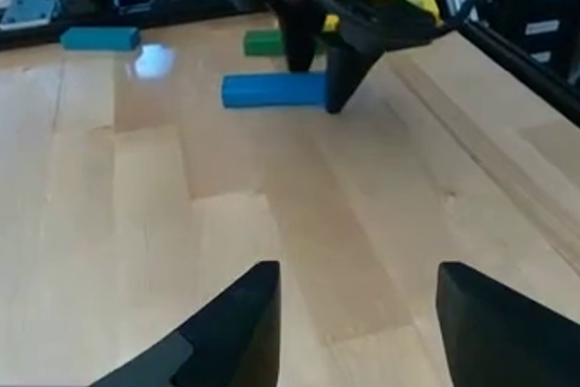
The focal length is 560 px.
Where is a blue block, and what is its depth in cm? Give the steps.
Location: (85, 38)
Endpoints: (61, 39), (138, 39)
Apparent size = 138 - 61 = 77 px
Actual size ≈ 7.8 cm
Distance = focal length · actual size / apparent size = 560 · 7.8 / 77 = 56.7 cm
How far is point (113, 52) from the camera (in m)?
0.537
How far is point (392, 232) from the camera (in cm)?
32.5
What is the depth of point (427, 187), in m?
0.356
